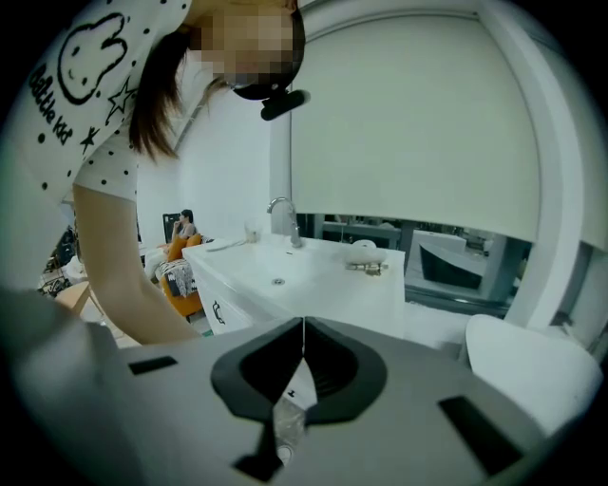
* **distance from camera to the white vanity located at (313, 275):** 48.4 cm
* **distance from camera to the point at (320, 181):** 83.8 cm
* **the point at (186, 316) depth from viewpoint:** 92.3 cm
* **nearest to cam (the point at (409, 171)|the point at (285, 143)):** The point at (409, 171)
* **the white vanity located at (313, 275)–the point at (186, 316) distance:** 122.2 cm
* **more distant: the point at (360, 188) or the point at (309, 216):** The point at (309, 216)
